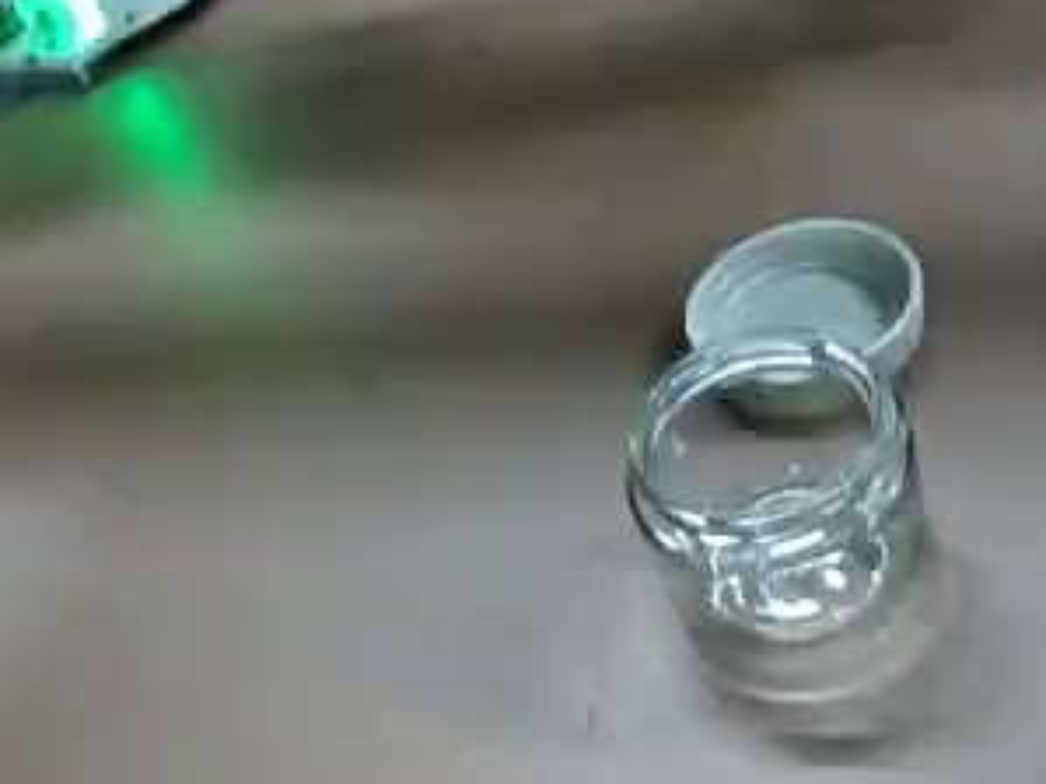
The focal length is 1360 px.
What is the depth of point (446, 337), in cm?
56.8
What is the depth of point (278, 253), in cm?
65.2
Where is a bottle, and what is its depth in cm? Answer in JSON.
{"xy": [778, 519], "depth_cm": 39.3}
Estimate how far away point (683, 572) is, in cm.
40.8
